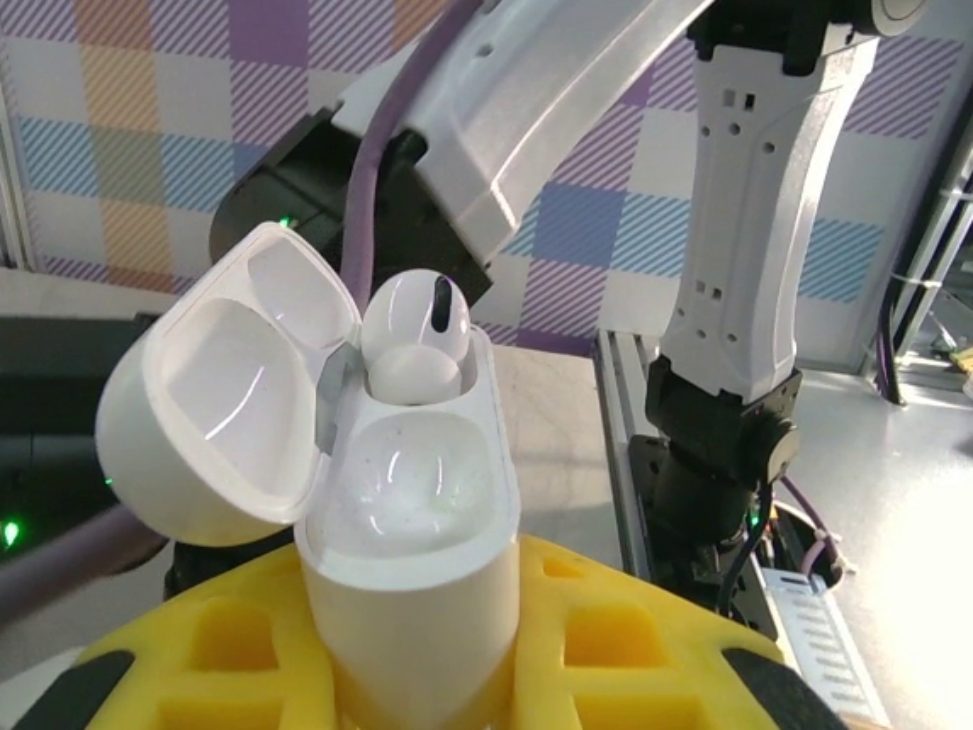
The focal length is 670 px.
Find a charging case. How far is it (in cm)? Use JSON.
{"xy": [243, 426], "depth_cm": 6.1}
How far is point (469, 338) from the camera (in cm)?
9.0
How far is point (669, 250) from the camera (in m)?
0.73
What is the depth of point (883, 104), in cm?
62.5
